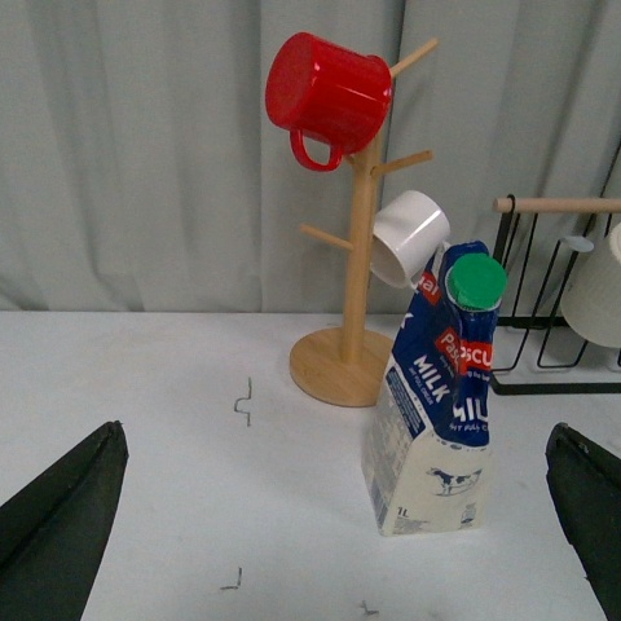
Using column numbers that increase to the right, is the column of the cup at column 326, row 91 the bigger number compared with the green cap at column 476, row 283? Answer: No
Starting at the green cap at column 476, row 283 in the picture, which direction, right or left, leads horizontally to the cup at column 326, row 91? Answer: Left
